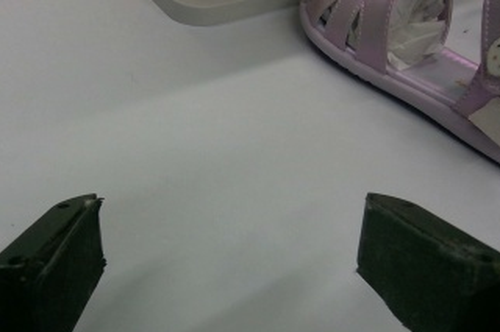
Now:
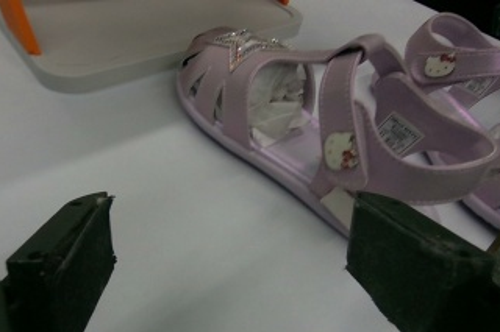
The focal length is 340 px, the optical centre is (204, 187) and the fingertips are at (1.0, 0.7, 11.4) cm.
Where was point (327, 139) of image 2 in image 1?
[492, 45]
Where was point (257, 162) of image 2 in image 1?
[390, 87]
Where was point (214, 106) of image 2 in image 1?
[349, 30]
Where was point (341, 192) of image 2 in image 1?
[497, 104]
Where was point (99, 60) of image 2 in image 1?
out of view
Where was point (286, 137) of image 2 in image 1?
[420, 64]
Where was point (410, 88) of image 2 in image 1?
out of view
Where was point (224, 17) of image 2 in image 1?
out of view
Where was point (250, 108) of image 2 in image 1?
[390, 28]
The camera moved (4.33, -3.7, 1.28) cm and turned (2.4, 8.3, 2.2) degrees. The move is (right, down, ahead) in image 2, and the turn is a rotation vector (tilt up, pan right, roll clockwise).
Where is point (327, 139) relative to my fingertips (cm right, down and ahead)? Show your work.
In image 1: (492, 45)
Lens distortion: small
Corrected for the turn = (492, 45) rotated by (-2.4, -8.3, -2.2) degrees = (408, 66)
Disparity in x = 408 - 327 = 81 px
Pixels from centre = 408 - 204 = 204 px
Depth = (focal length * move right - pixels from centre * move ahead) / disparity = (340 * 4.33 - 204 * 1.28) / 81 = (1472.2 - 261.12) / 81 = 1211.08 / 81 = 15.0 cm
Right of the camera = (x - centre x) * depth / focal length = (327 - 204) * 15.0 / 340 = 5.4 cm
Down from the camera = (y - centre y) * depth / focal length = (139 - 187) * 15.0 / 340 = -2.1 cm
From the fingertips = (right, down, depth) - fingertips = (5.4, -2.1, 15.0) - (1.0, 0.7, 11.4) = (4.4, -2.8, 3.6) cm
If I closed now, would that point be between the fingertips? no
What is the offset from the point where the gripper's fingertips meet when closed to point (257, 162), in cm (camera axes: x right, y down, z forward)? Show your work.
In image 1: (390, 87)
Lens distortion: small
Corrected for the turn = (390, 87) rotated by (-2.4, -8.3, -2.2) degrees = (325, 102)
Disparity in x = 325 - 257 = 68 px
Pixels from centre = 325 - 204 = 121 px
Depth = (focal length * move right - pixels from centre * move ahead) / disparity = (340 * 4.33 - 121 * 1.28) / 68 = (1472.2 - 154.88) / 68 = 1317.32 / 68 = 19.4 cm
Right of the camera = (x - centre x) * depth / focal length = (257 - 204) * 19.4 / 340 = 3.0 cm
Down from the camera = (y - centre y) * depth / focal length = (162 - 187) * 19.4 / 340 = -1.4 cm
From the fingertips = (right, down, depth) - fingertips = (3.0, -1.4, 19.4) - (1.0, 0.7, 11.4) = (2.0, -2.1, 8.0) cm
If I closed now, would that point be between the fingertips? no
